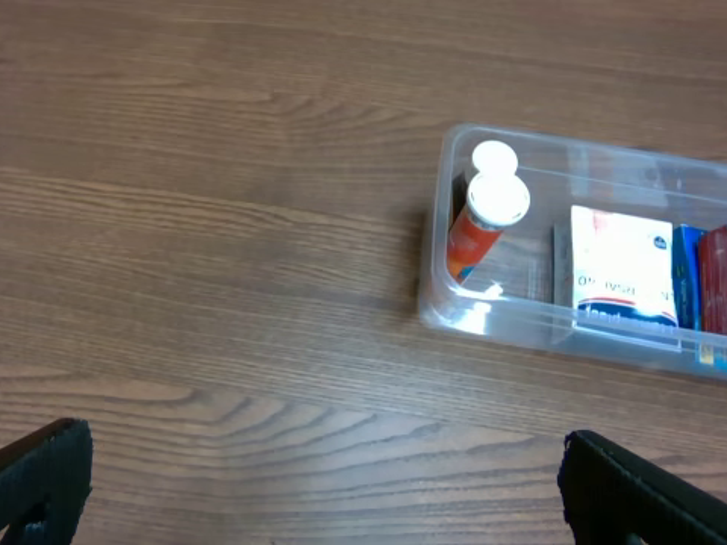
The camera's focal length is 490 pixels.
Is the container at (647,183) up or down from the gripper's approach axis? down
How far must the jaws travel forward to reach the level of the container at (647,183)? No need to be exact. 282 mm
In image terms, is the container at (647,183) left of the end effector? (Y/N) N
